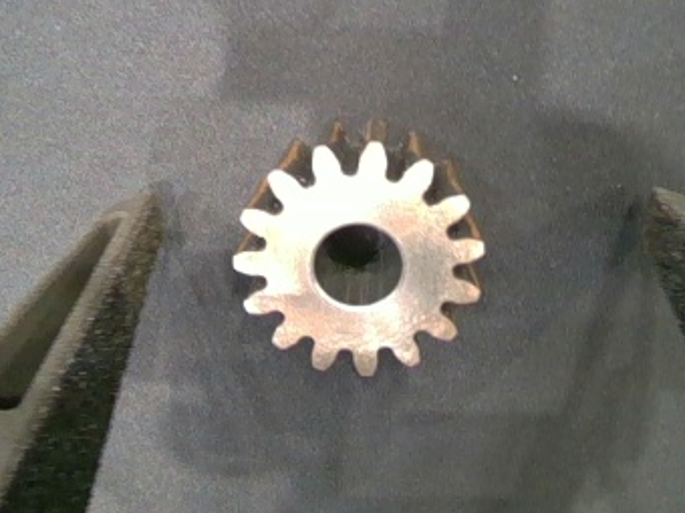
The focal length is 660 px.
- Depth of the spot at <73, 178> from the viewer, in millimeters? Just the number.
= 133
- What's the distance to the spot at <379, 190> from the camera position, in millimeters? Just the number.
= 103
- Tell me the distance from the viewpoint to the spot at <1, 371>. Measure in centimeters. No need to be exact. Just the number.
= 8
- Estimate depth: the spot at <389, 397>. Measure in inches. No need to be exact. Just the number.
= 6
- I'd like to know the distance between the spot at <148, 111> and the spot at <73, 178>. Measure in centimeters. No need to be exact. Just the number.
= 2
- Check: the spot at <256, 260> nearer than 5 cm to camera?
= nope
